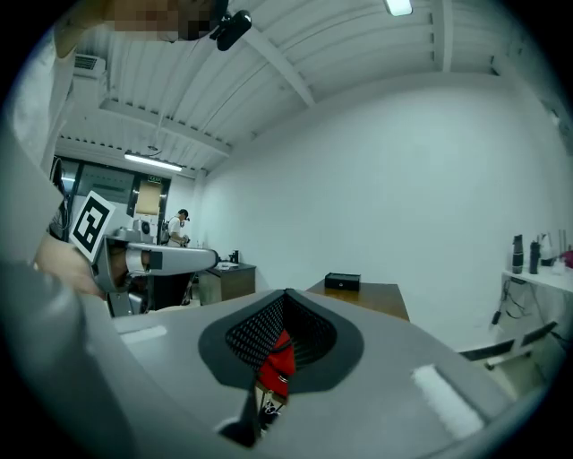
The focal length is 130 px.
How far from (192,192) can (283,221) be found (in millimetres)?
3765

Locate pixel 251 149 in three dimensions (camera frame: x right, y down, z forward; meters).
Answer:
(-0.637, -1.390, 2.149)

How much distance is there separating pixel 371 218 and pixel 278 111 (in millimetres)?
2033

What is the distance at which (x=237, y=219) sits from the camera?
213.3 cm

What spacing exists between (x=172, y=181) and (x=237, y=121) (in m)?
3.000

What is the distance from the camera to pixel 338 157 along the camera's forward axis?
116.5 cm

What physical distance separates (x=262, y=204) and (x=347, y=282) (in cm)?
137.5

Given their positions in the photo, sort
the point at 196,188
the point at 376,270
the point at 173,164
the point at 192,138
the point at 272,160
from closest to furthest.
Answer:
the point at 376,270 < the point at 272,160 < the point at 192,138 < the point at 173,164 < the point at 196,188

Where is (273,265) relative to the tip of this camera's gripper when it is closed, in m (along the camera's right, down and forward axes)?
(-0.156, 0.393, 1.457)

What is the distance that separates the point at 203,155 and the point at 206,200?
3.837 feet

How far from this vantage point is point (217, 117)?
5.871 ft

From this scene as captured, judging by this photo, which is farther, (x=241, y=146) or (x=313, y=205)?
(x=241, y=146)

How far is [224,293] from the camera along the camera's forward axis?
1.403 meters

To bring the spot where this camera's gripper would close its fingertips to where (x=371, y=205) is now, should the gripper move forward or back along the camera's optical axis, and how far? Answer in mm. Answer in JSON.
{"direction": "forward", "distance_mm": 869}

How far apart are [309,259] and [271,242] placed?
53.7 centimetres

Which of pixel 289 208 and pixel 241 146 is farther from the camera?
pixel 241 146

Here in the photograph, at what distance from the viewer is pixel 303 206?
1.381 m

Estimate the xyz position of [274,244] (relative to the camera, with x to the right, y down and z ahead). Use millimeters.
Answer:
(-152, 191, 1583)

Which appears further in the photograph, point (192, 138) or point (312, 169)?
point (192, 138)

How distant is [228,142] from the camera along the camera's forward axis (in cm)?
250.7

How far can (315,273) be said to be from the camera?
122.6 centimetres

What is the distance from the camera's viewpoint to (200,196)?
3518 mm

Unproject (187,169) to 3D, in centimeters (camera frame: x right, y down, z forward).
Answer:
(-307.7, -179.9, 344.0)

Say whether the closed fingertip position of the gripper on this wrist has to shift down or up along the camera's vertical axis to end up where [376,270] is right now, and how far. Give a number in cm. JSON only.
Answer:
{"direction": "down", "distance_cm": 27.2}

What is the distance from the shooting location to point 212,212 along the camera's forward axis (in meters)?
2.815

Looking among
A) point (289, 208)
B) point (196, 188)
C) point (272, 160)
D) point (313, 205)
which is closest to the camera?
point (313, 205)

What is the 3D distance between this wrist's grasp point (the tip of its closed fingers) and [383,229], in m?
1.093
